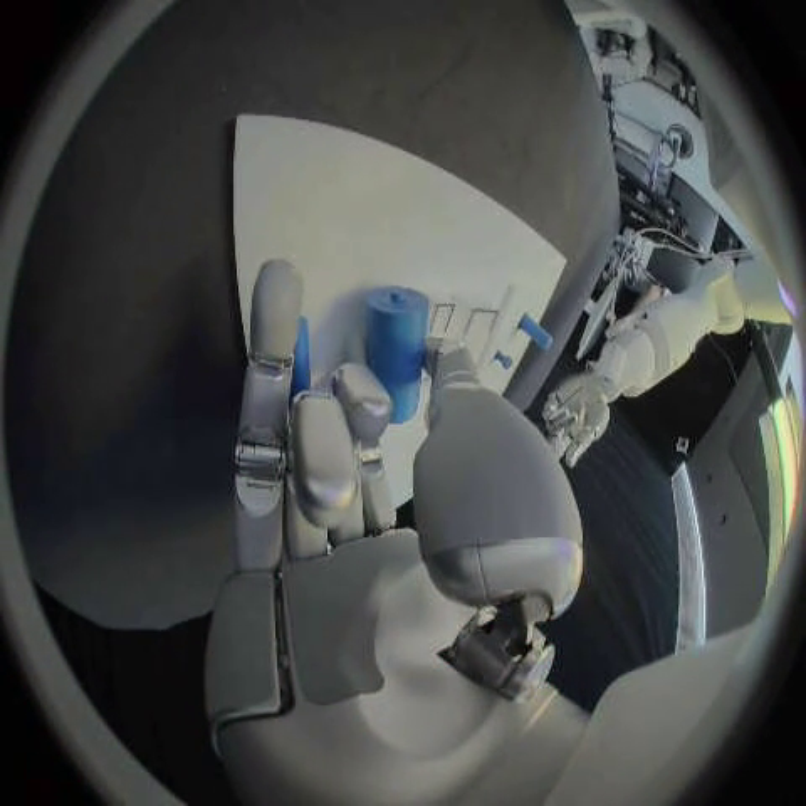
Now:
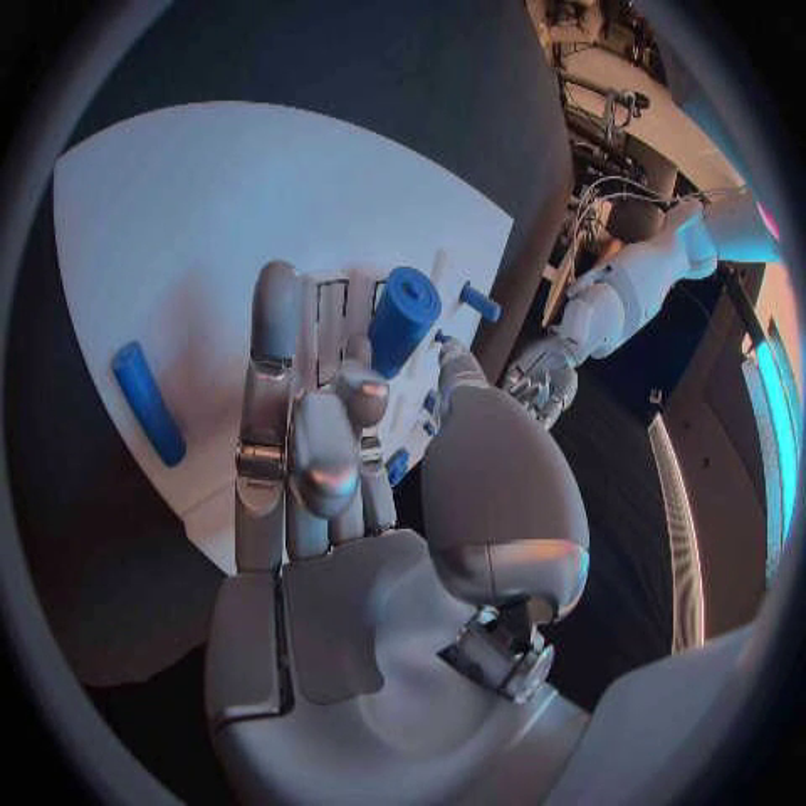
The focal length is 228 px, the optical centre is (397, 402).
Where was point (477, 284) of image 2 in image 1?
[532, 315]
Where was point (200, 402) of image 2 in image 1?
[325, 373]
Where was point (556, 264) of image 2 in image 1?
[596, 298]
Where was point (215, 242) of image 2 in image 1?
[373, 248]
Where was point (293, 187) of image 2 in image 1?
[430, 221]
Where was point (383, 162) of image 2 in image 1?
[486, 212]
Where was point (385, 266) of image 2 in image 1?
[474, 292]
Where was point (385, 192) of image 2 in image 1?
[484, 235]
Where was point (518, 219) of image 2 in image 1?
[570, 259]
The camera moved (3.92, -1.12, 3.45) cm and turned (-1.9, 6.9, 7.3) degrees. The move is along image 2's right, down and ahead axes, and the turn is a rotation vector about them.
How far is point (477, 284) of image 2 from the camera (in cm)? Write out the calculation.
Same point in image 1: (532, 315)
Lens distortion: too large to triangulate
Depth: about 25.3 cm
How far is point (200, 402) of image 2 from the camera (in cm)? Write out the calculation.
Same point in image 1: (325, 373)
Lens distortion: too large to triangulate
Depth: about 8.8 cm
